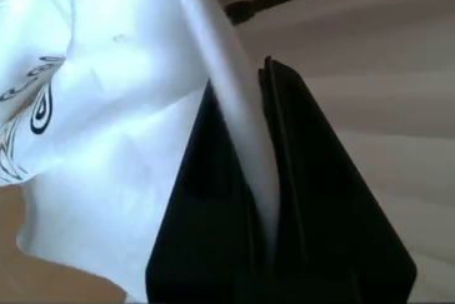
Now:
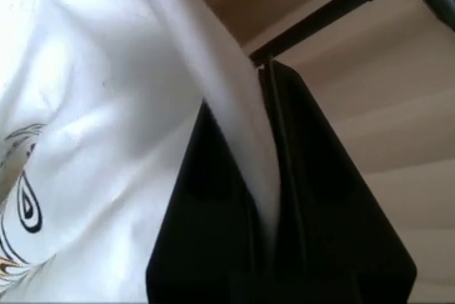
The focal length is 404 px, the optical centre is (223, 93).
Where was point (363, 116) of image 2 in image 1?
[410, 75]
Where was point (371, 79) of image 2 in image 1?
[433, 38]
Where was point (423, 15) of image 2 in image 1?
out of view
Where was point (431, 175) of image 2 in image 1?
out of view
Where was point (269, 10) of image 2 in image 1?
out of view
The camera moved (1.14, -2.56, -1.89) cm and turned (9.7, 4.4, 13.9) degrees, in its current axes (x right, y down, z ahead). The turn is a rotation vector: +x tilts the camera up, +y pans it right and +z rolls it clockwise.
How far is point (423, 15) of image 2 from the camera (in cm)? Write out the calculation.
In image 1: out of view, so can't triangulate
Depth by eye ≈ 56.0 cm
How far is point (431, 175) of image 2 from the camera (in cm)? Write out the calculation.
In image 1: out of view, so can't triangulate
Depth by eye ≈ 72.4 cm
